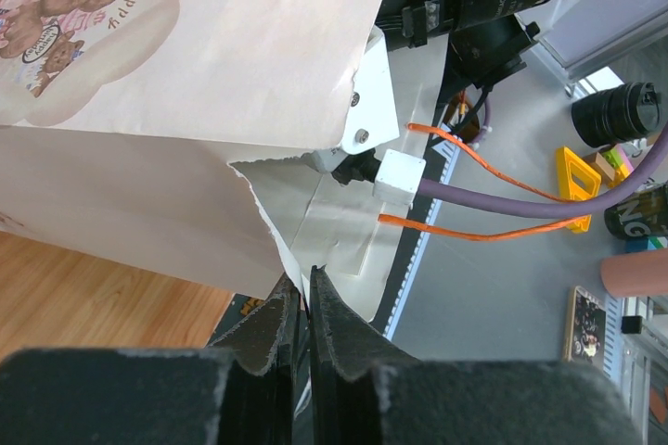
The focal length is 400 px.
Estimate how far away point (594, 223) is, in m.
0.641
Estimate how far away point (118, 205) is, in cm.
15.8
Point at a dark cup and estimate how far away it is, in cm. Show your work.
Position in the image: (652, 213)
Edge pixels: (647, 190), (651, 235)
Size in the image = √((651 - 647)² + (235 - 190)²) = 45 px
True size ≈ 7.0 cm
Depth = focal length × true size / size in the image = 400 × 7.0 / 45 = 62.2 cm
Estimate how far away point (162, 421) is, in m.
0.030
